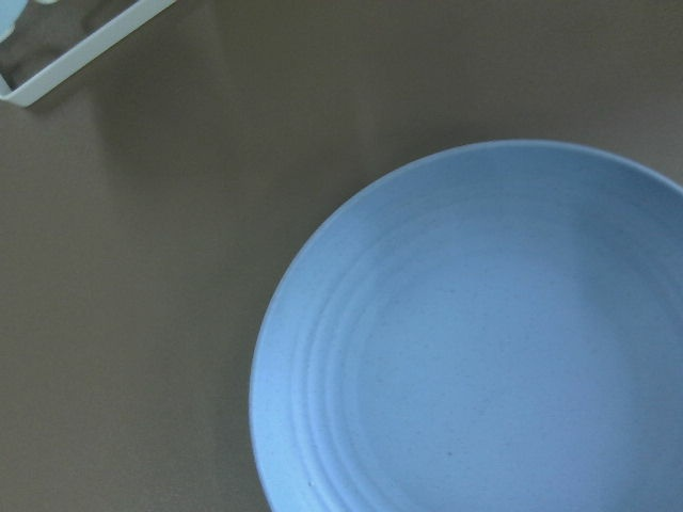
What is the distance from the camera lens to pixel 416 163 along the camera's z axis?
20.2 centimetres

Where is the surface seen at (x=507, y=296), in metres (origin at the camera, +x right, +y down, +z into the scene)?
(0.076, 0.017, 0.229)

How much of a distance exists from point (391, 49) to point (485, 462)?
19.8cm

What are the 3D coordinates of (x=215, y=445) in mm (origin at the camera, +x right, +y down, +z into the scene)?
(-62, 91, 243)

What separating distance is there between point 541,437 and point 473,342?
0.055m

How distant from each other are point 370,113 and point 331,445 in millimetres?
156

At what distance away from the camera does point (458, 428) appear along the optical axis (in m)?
0.233

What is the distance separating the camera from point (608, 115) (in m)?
0.228

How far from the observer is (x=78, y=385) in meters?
0.245

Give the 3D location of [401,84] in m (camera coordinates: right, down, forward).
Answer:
(0.028, -0.081, 0.231)

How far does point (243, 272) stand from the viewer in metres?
0.238

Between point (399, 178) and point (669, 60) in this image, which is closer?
point (399, 178)

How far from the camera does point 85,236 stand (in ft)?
0.792

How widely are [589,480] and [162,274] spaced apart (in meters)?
0.224

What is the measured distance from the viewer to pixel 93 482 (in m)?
0.247

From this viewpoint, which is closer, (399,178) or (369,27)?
(399,178)

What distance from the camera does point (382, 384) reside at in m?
0.233

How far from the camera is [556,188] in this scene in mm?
216

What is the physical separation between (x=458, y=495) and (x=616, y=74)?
0.209 meters

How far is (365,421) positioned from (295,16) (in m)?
0.193
